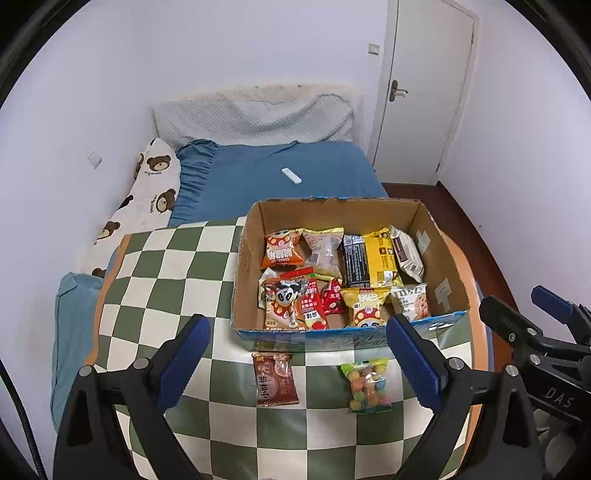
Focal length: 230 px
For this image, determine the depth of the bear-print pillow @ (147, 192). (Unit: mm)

1072 mm

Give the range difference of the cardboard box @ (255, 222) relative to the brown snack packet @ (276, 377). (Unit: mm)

114 mm

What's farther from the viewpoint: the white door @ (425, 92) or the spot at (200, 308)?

the white door @ (425, 92)

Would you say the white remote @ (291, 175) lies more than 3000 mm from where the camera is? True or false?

false

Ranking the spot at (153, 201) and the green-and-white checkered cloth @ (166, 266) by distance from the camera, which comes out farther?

the spot at (153, 201)

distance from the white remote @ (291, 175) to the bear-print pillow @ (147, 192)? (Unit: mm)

874 mm

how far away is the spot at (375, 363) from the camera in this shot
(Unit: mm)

314 mm

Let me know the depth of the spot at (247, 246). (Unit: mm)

379 mm

